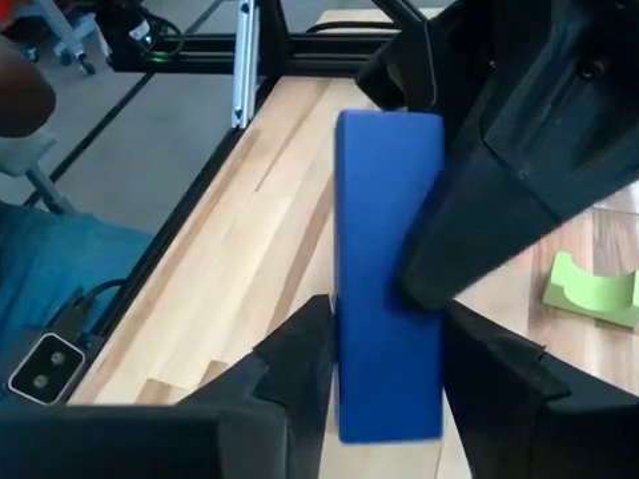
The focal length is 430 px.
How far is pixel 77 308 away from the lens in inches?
13.66

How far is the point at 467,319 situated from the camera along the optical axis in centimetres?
8.8

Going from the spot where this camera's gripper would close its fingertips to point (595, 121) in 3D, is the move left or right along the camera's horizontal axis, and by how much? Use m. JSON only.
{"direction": "right", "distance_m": 0.042}

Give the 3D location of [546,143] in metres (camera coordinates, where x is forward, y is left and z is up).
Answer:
(0.086, -0.047, 0.020)

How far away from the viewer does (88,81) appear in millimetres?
2407

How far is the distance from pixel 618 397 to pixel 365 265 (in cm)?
5.1

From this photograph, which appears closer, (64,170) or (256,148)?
(256,148)

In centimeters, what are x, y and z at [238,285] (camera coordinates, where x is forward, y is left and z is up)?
(37.2, 6.8, -3.9)

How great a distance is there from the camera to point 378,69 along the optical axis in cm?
17.5

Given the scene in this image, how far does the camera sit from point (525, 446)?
0.203 ft

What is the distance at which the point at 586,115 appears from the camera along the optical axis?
88 millimetres

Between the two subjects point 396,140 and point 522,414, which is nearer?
point 522,414

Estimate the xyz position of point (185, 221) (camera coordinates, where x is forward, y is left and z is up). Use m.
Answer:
(0.434, 0.132, 0.018)

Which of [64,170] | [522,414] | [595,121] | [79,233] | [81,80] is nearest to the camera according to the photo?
[522,414]

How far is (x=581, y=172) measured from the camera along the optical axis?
3.40 inches

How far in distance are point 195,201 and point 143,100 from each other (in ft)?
6.556

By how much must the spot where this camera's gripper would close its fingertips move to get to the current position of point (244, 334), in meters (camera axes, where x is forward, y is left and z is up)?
(0.232, 0.075, -0.055)

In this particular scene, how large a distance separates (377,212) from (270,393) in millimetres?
47

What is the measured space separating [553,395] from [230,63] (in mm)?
621

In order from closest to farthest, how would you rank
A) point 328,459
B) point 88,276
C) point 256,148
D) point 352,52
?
1. point 328,459
2. point 256,148
3. point 352,52
4. point 88,276

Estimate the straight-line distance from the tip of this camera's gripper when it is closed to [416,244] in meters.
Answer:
0.027

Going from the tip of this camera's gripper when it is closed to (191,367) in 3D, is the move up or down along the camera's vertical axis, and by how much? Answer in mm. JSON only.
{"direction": "down", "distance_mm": 79}

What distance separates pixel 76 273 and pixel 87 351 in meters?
0.413

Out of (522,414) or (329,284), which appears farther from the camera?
(329,284)

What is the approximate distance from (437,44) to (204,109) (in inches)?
80.66

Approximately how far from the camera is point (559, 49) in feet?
0.262

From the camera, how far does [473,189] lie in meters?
0.085
